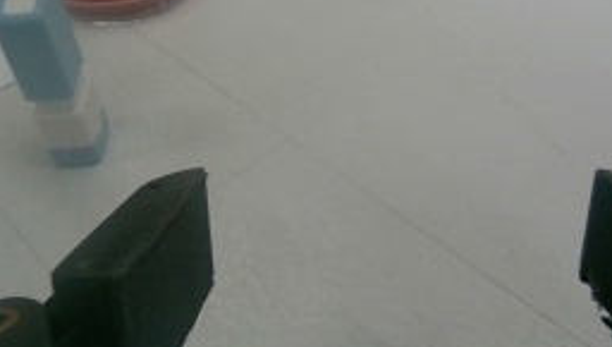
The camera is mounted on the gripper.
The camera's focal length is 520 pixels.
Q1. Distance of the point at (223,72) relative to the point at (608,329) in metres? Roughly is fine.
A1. roughly 0.18 m

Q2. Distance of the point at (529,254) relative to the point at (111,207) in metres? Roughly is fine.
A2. roughly 0.14 m

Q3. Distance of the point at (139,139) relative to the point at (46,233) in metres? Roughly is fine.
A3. roughly 0.05 m

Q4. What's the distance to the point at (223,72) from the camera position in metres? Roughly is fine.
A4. roughly 0.23 m

